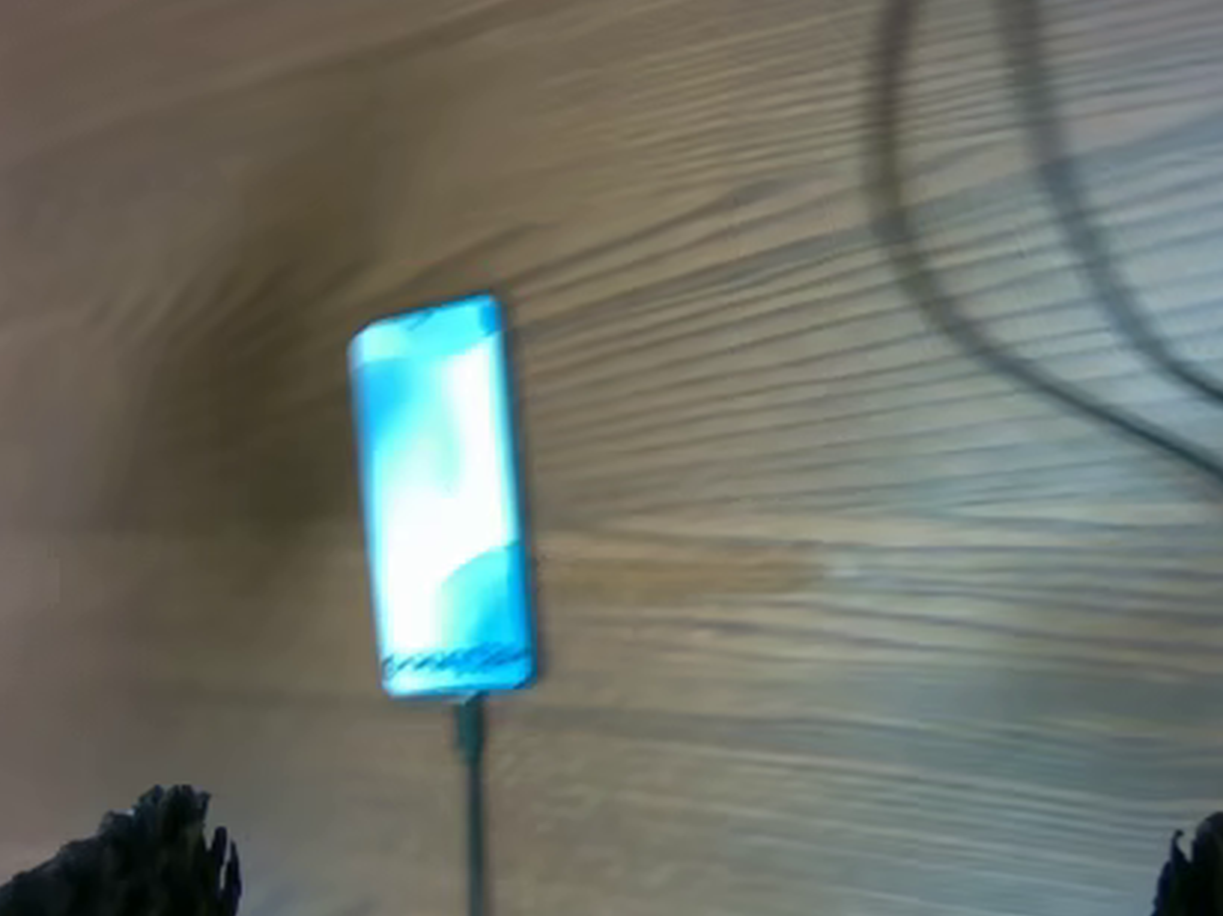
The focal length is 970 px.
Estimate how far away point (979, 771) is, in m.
0.320
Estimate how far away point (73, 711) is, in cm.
49.9
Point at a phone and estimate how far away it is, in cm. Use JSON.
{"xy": [434, 392], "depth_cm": 39.6}
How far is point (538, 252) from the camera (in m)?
0.387
